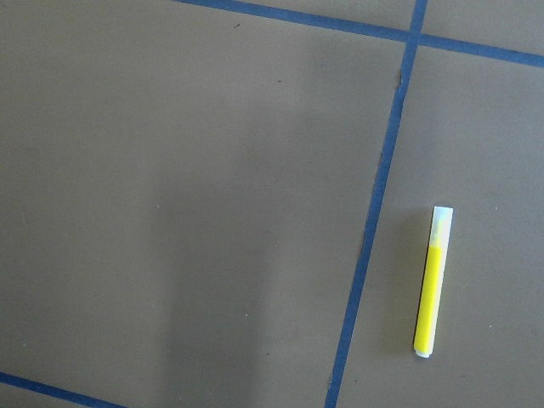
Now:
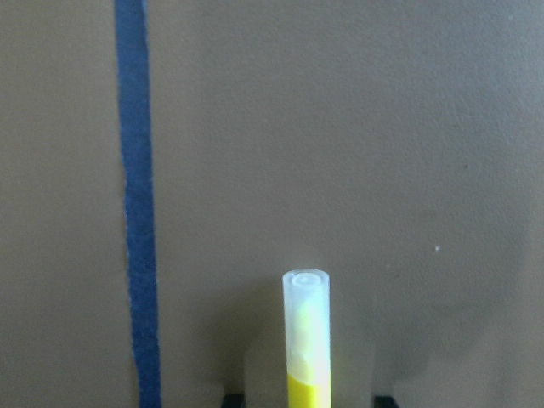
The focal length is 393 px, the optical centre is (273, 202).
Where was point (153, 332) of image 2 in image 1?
[373, 223]
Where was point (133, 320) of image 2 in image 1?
[367, 216]
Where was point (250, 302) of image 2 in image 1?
[416, 217]
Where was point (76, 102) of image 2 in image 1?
[370, 130]
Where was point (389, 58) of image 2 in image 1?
[485, 134]
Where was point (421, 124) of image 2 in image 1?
[494, 159]
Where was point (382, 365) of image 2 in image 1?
[466, 257]
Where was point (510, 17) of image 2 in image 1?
[530, 128]
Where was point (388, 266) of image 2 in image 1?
[474, 213]
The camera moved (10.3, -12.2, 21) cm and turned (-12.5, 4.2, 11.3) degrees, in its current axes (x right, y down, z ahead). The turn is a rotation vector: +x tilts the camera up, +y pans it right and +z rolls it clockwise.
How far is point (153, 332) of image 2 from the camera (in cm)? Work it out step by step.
Same point in image 1: (373, 223)
Lens distortion: small
With the camera's turn undone = (373, 223) rotated by (12.5, -4.2, -11.3) degrees = (338, 120)
Parallax in y = 120 - 332 = -212 px
Pixels from centre = 120 - 202 = -82 px
Depth = (focal length * move down - pixels from centre * move ahead) / parallax = (393 * (-12.2) - (-82) * 21) / (-212) = (-4794.6 - (-1722)) / (-212) = -3072.6 / (-212) = 14.5 cm
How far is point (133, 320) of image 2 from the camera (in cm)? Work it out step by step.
Same point in image 1: (367, 216)
Lens distortion: small
With the camera's turn undone = (367, 216) rotated by (12.5, -4.2, -11.3) degrees = (331, 114)
Parallax in y = 114 - 320 = -206 px
Pixels from centre = 114 - 202 = -88 px
Depth = (focal length * move down - pixels from centre * move ahead) / parallax = (393 * (-12.2) - (-88) * 21) / (-206) = (-4794.6 - (-1848)) / (-206) = -2946.6 / (-206) = 14.3 cm
